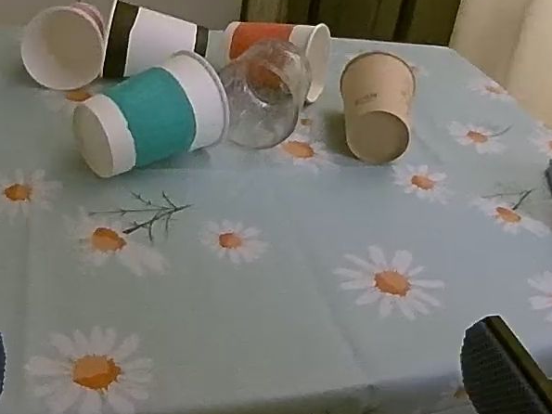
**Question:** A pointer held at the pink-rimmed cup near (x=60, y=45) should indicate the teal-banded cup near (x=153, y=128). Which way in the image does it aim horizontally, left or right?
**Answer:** Right

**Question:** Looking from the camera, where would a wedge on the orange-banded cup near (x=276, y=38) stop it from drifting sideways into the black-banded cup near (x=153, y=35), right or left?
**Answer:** Left

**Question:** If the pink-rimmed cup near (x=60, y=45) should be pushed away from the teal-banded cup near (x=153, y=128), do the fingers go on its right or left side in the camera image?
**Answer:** Right

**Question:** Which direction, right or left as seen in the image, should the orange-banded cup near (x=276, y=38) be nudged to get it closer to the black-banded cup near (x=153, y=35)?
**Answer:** Left

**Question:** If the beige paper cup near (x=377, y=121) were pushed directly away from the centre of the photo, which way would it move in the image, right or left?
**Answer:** Right

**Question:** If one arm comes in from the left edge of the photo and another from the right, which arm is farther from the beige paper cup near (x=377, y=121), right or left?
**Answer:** Left

